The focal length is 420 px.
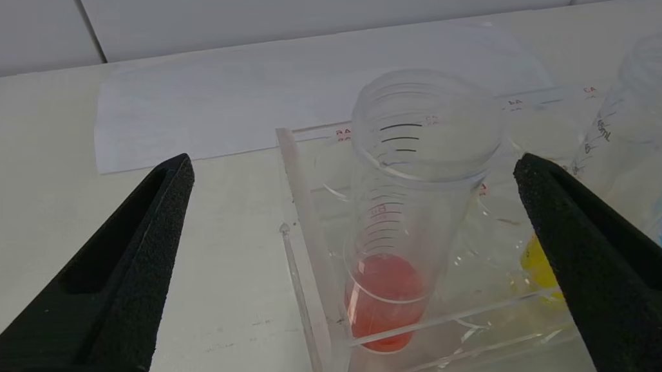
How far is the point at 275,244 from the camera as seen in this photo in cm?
20.9

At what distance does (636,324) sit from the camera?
0.07 meters

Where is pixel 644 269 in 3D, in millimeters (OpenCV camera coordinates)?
(60, 16, 81)

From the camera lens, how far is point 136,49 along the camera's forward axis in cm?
30.1

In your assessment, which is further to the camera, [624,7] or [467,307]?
[624,7]

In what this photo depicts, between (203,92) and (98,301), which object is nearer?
(98,301)

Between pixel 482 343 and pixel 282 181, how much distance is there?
12.7cm

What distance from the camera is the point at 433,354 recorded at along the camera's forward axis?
0.18 m

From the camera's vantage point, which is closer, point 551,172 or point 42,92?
point 551,172

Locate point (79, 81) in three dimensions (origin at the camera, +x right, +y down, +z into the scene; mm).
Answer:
(-177, -74, 285)

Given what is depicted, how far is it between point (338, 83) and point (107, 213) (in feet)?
0.54

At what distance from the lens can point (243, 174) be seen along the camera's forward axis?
0.24 m

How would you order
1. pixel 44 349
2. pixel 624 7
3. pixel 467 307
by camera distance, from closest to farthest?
pixel 44 349 → pixel 467 307 → pixel 624 7

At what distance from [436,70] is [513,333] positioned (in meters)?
0.19

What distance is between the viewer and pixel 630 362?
0.07 m

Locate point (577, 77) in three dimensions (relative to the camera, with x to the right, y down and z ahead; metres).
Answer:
(0.181, -0.080, 0.305)

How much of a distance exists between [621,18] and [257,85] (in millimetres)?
322

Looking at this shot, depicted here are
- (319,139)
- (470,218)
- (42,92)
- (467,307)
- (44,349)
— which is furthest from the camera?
(42,92)

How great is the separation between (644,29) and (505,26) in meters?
0.12

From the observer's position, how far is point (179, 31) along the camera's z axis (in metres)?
0.30

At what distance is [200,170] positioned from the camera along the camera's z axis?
0.777 feet

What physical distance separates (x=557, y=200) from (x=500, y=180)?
5.58 inches

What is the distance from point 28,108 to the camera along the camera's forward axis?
0.873 feet
